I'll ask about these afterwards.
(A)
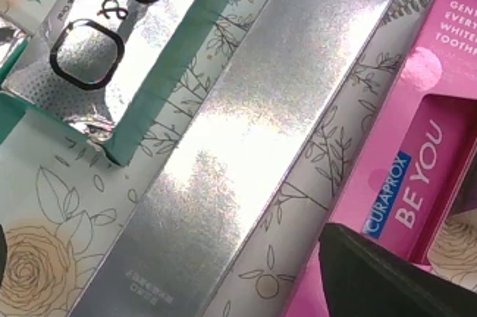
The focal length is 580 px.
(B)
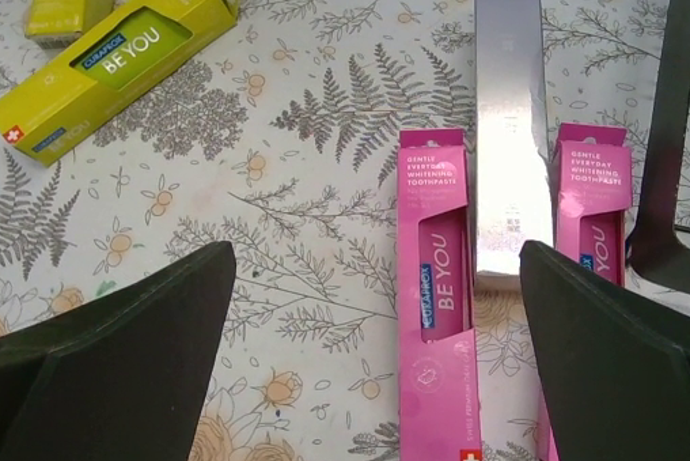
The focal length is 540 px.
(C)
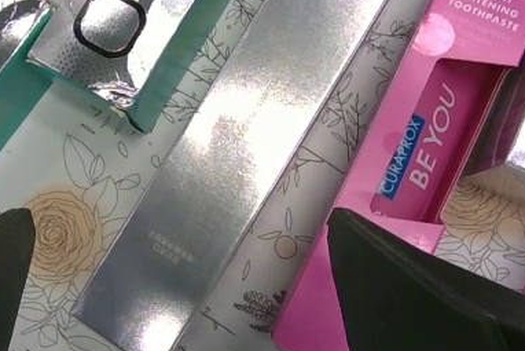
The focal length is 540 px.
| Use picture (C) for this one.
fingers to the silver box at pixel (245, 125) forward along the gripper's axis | 2 in |
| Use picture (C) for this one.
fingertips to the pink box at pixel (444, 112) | 4 in |
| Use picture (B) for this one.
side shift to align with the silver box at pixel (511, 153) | right 3 in |
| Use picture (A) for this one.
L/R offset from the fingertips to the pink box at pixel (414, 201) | right 3 in |
